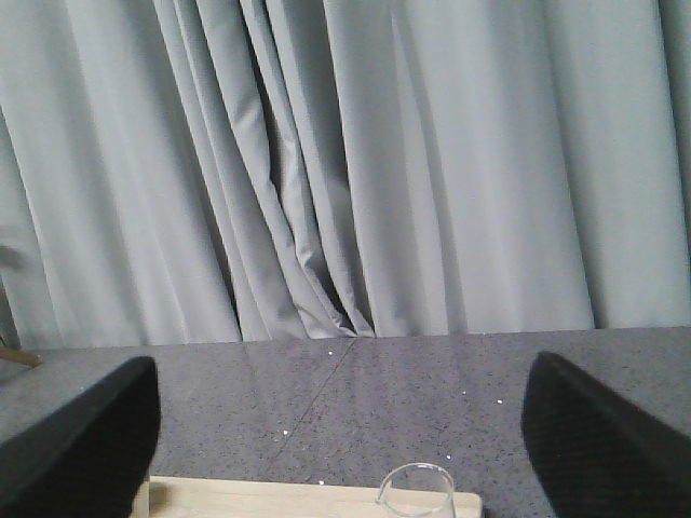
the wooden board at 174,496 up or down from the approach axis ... down
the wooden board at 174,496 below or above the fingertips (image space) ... below
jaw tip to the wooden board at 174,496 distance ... 440 millimetres
